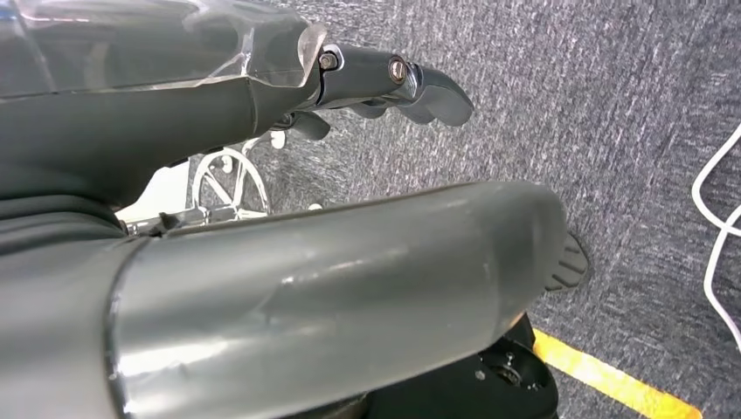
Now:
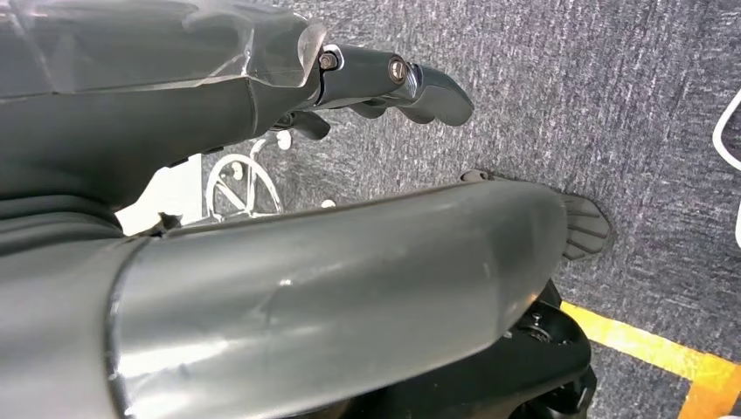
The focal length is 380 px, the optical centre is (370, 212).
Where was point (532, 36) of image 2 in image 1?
[533, 69]
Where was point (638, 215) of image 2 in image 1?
[615, 254]
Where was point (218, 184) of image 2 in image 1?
[205, 175]
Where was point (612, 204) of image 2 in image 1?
[592, 241]
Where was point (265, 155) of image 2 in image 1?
[257, 152]
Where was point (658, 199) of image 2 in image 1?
[636, 241]
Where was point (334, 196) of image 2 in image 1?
[322, 201]
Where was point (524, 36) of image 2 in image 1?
[525, 68]
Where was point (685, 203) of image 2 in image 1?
[660, 248]
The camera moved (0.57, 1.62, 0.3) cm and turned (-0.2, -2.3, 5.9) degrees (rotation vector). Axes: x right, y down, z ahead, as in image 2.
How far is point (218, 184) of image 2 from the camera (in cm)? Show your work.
Same point in image 1: (205, 175)
Lens distortion: small
With the camera's turn undone = (205, 175) rotated by (0.2, 2.3, -5.9) degrees = (220, 190)
Shift in y = 190 - 184 = 6 px, too small to triangulate
Depth by eye ~ 93.9 cm
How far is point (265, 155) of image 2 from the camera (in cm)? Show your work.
Same point in image 1: (257, 152)
Lens distortion: small
With the camera's turn undone = (257, 152) rotated by (0.2, 2.3, -5.9) degrees = (268, 162)
Shift in y = 162 - 155 = 7 px, too small to triangulate
Depth by eye ~ 87.0 cm
